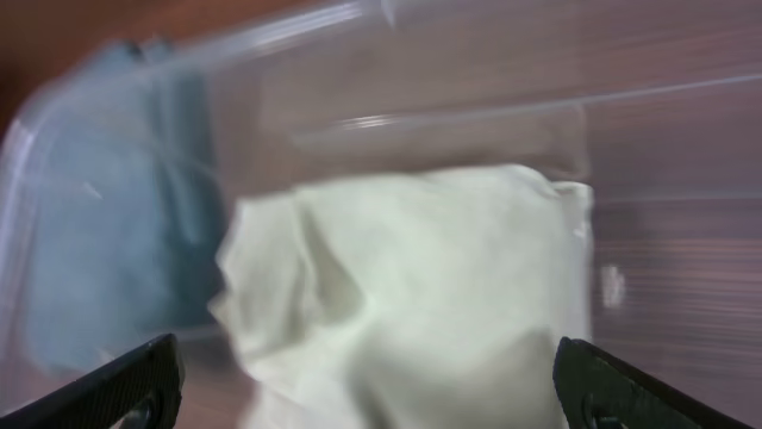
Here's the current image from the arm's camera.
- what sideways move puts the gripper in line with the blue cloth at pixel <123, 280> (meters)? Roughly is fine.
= left 0.17
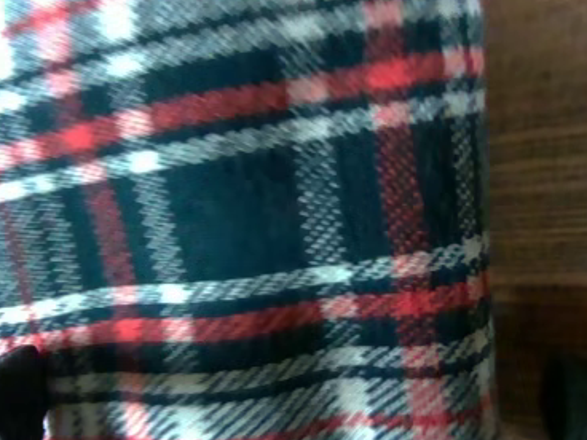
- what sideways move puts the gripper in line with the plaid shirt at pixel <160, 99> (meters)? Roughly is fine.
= left 0.02
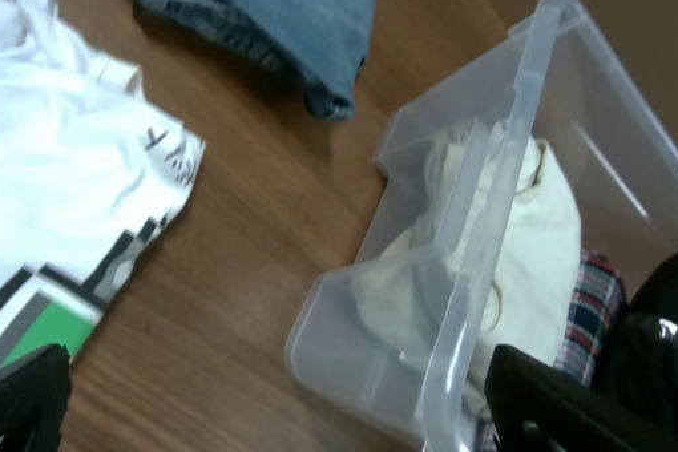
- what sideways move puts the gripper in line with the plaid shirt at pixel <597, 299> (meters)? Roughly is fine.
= right 0.26
